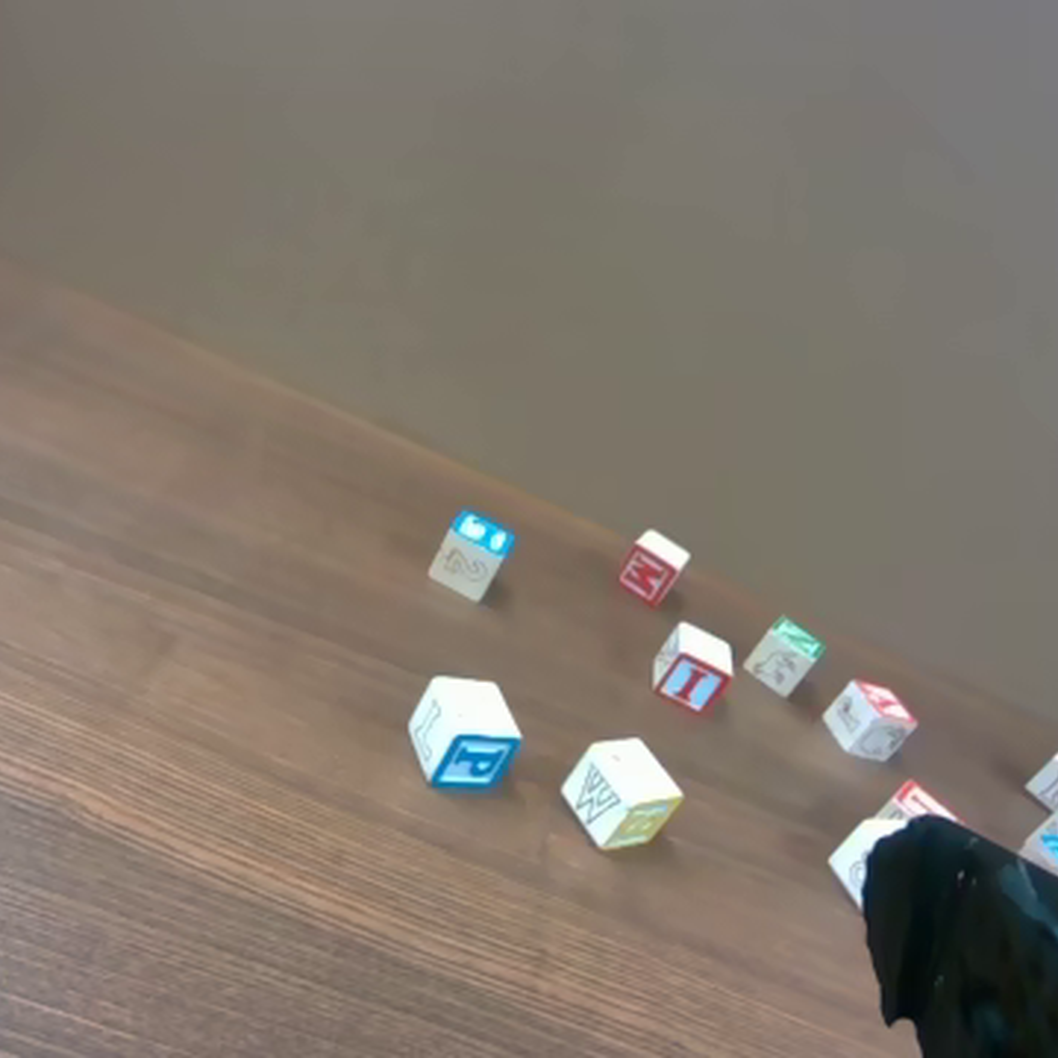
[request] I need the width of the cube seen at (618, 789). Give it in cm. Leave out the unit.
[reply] 4.3
